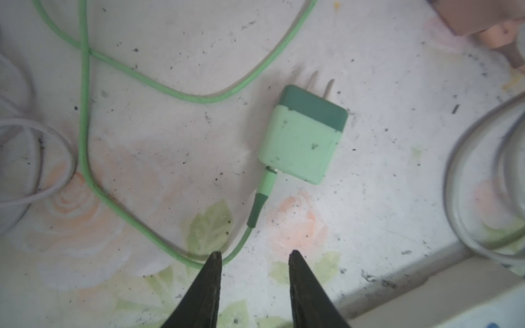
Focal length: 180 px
What would it take, sideways and vertically, for the arm to point at the prong at pixel (330, 82)? (Unit: inches) 2.1 inches to the right / 2.9 inches up
My hand camera: how far up or down to the green cube-shaped charger plug at pixel (307, 121) from my aim? (Unit: inches) 2.3 inches up
Along the gripper's axis, how far is the green cube-shaped charger plug at pixel (307, 121) ahead of the jaws? (Unit: inches) 1.6 inches
How should I move, left or right, to get my gripper in line with the green cube-shaped charger plug at pixel (307, 121)? right
